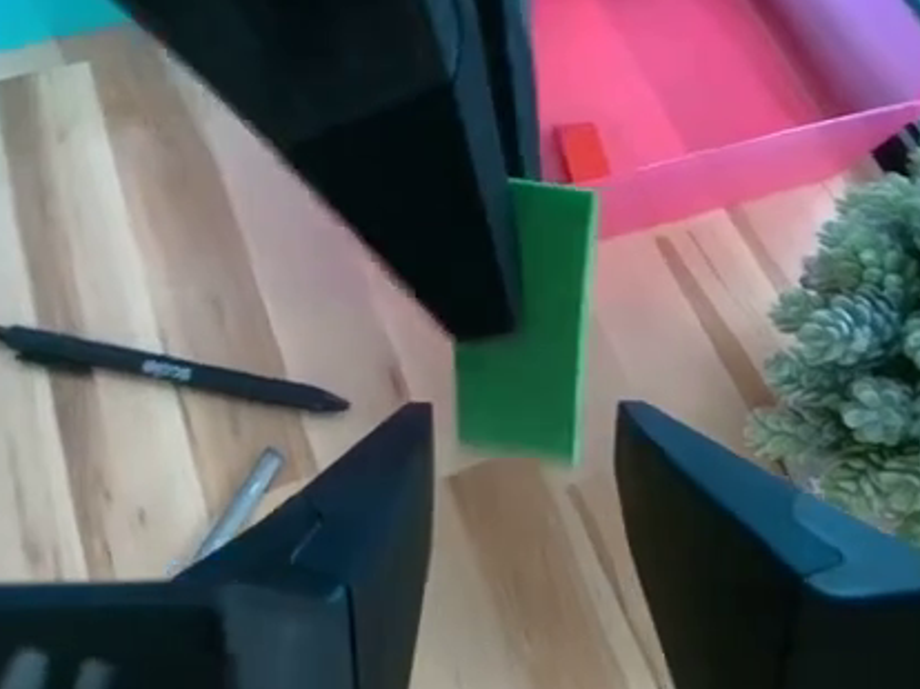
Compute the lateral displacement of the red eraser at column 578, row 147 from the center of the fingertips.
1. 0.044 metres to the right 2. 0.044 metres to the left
1.
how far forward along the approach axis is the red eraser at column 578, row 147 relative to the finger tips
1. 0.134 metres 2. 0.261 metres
2.
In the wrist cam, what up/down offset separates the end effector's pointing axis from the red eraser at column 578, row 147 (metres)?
0.005 metres up.
